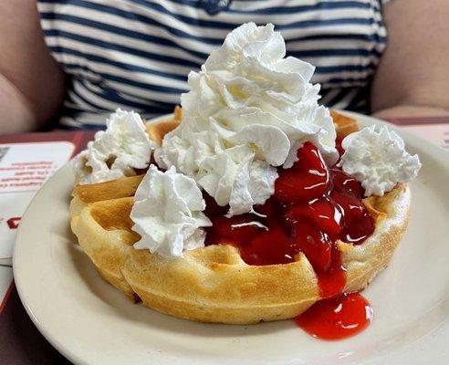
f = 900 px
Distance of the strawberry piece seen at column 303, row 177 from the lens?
approximately 46.1 centimetres
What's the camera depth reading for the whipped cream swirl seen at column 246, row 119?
approximately 47.2 centimetres
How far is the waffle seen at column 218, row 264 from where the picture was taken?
approximately 43.9 centimetres
